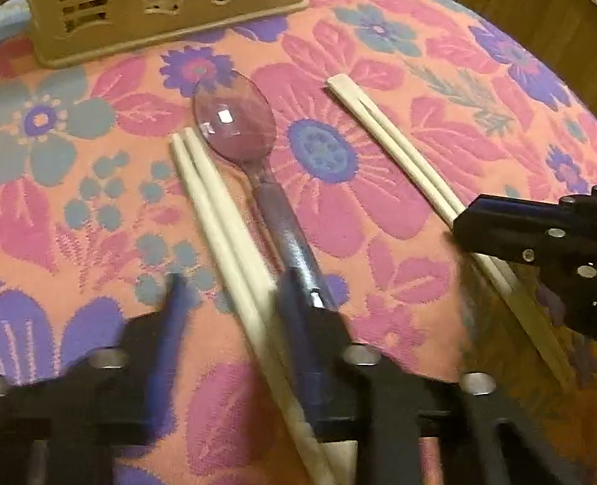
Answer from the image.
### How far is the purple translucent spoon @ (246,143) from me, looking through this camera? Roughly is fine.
16 centimeters

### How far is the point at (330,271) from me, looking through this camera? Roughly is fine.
15 centimeters

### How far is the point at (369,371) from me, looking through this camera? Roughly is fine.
8 centimeters

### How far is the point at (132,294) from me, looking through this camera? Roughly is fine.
12 centimeters

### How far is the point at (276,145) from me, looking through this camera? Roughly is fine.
17 centimeters

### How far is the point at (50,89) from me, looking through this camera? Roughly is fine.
16 centimeters

